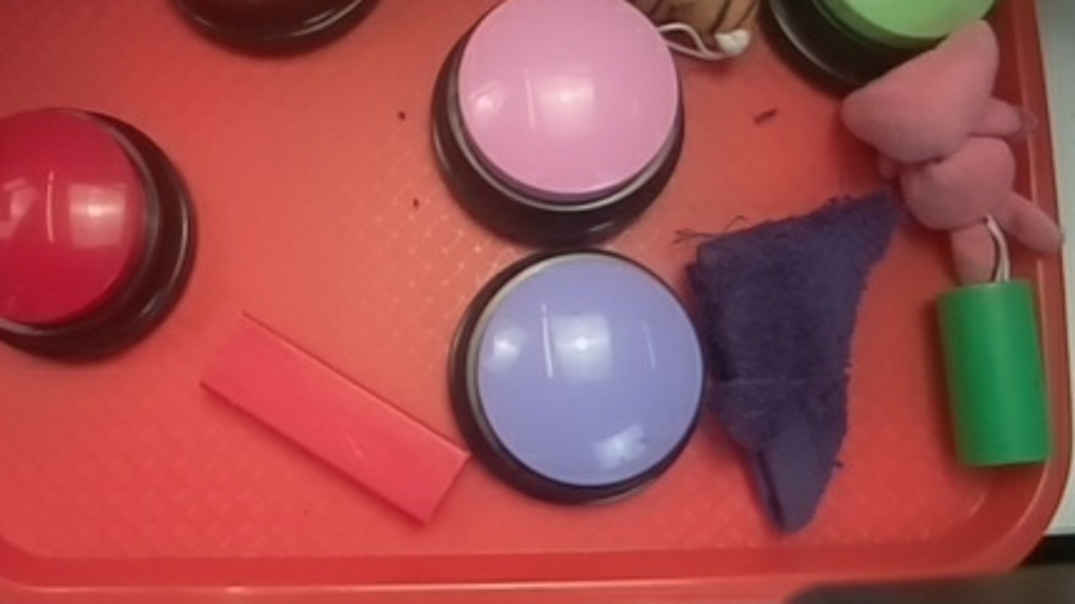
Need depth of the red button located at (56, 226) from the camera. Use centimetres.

25.5 cm

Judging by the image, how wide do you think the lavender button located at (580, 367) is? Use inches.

3.0 in

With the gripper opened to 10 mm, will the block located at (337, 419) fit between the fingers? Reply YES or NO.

NO

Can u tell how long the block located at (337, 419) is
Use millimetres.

90 mm

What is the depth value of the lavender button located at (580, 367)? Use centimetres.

26.0 cm

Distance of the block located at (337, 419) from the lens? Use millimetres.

275 mm

